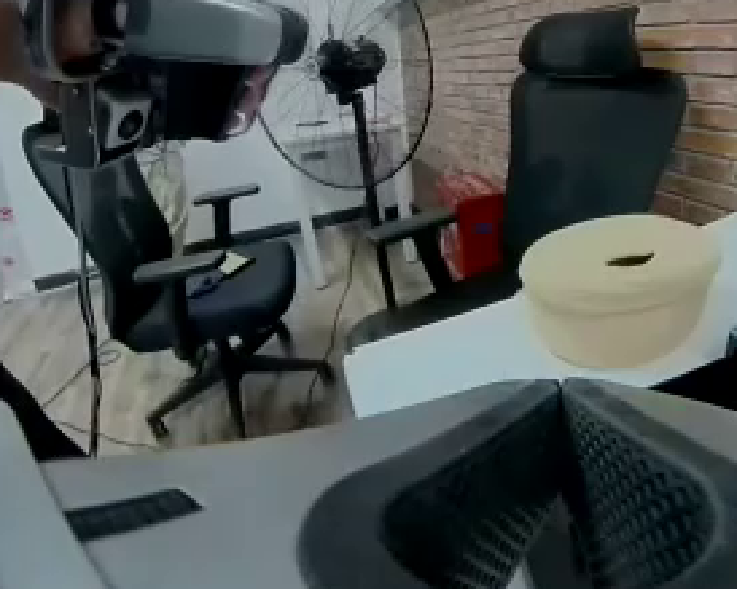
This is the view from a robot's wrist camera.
Q1. Tell me the distance from the viewpoint to pixel x=267, y=211. (Unit: meters)
A1. 2.9 m

Q2. Tell me the distance from the viewpoint to pixel x=585, y=281. (Unit: meters)
A2. 0.3 m

Q3. Tell me the distance from the viewpoint to pixel x=429, y=176. (Unit: meters)
A3. 2.5 m

Q4. Tell me the distance from the viewpoint to pixel x=555, y=289. (Unit: meters)
A4. 0.3 m

Q5. Tell me the distance from the viewpoint to pixel x=466, y=98. (Unit: meters)
A5. 1.7 m

Q6. Tell me the distance from the viewpoint to pixel x=267, y=254. (Unit: meters)
A6. 1.6 m

